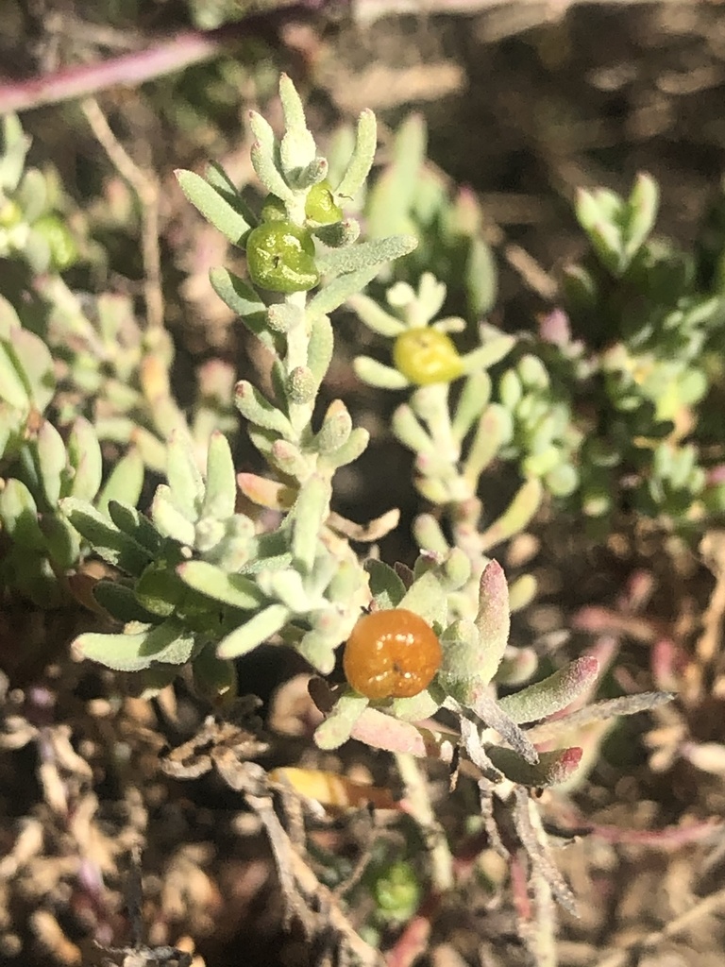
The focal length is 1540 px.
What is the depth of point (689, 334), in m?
0.10
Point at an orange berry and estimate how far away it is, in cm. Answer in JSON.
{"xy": [392, 654], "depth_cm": 7.6}
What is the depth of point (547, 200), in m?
0.15
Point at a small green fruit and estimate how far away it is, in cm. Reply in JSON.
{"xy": [427, 357], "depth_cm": 9.8}
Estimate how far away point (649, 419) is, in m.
0.10
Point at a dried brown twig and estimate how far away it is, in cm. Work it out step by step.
Position in the image: (148, 208)
Edge pixels: (93, 97), (161, 328)
Apparent size = √((161 - 93)² + (328 - 97)²) = 241 px
Real size ≈ 1.8 cm
Depth = focal length × real size / apparent size = 1540 × 1.8 / 241 = 11.5 cm
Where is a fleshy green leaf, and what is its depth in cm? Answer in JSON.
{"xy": [138, 647], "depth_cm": 8.1}
